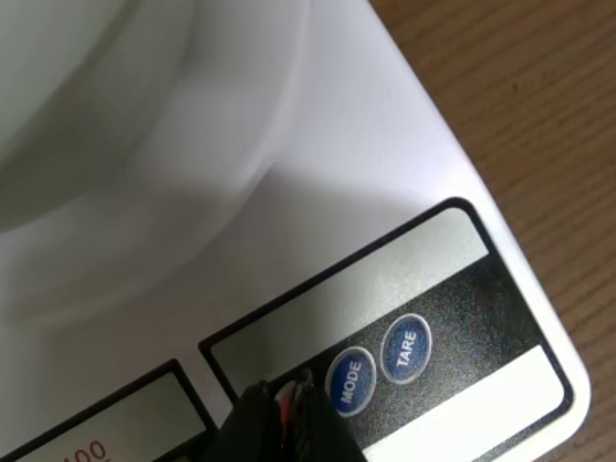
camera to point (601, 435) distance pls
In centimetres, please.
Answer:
12.8 cm.
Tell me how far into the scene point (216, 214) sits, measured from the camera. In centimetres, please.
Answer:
10.7 cm.
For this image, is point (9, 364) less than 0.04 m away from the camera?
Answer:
No.
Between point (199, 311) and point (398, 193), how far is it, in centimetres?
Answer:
5.1 cm.
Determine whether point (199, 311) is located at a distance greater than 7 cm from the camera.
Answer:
Yes.
